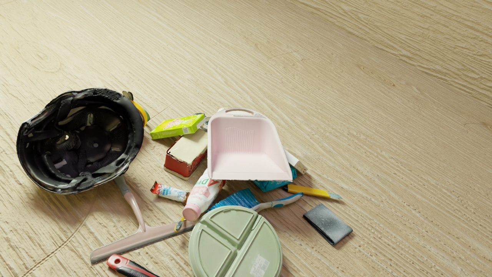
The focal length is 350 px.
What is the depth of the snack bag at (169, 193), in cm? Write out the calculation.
Endpoints: (152, 186), (187, 198)
Real size: about 9.6 cm
Apparent size = sqrt((187 - 152)^2 + (198 - 186)^2) = 37 px
Distance = focal length * real size / apparent size = 350 * 9.6 / 37 = 90.8 cm
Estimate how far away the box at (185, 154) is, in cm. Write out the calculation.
Endpoints: (204, 130), (170, 173)
Real size: about 15.9 cm
Apparent size = sqrt((204 - 170)^2 + (173 - 130)^2) = 55 px
Distance = focal length * real size / apparent size = 350 * 15.9 / 55 = 101.2 cm
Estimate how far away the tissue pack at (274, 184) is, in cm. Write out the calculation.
Endpoints: (257, 186), (296, 170)
Real size: about 12.7 cm
Apparent size = sqrt((296 - 257)^2 + (186 - 170)^2) = 42 px
Distance = focal length * real size / apparent size = 350 * 12.7 / 42 = 105.8 cm
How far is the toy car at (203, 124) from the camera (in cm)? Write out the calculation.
Endpoints: (202, 112), (202, 130)
Real size: about 5.9 cm
Apparent size = 130 - 112 = 18 px
Distance = focal length * real size / apparent size = 350 * 5.9 / 18 = 114.7 cm
